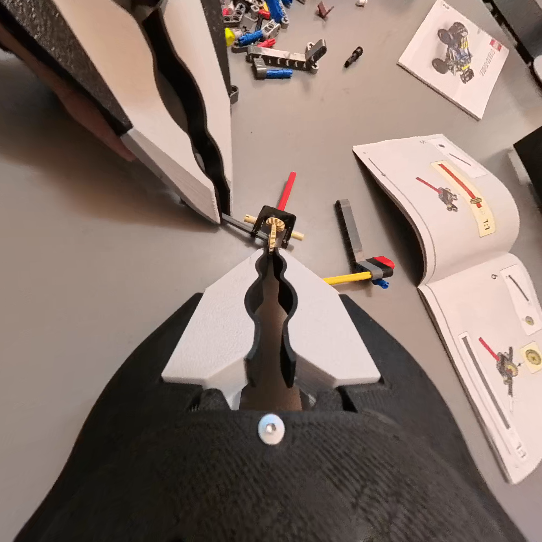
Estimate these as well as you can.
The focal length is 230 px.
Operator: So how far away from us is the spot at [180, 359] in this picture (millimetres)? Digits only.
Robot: 68
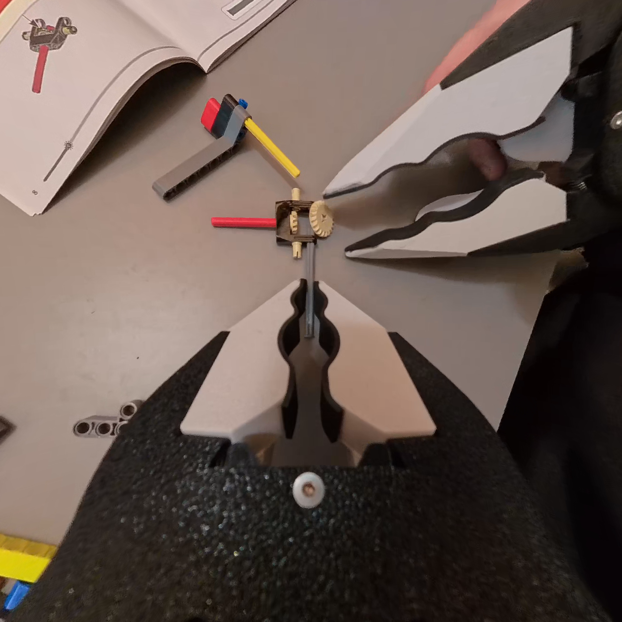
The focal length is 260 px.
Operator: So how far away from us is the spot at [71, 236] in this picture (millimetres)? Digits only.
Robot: 131
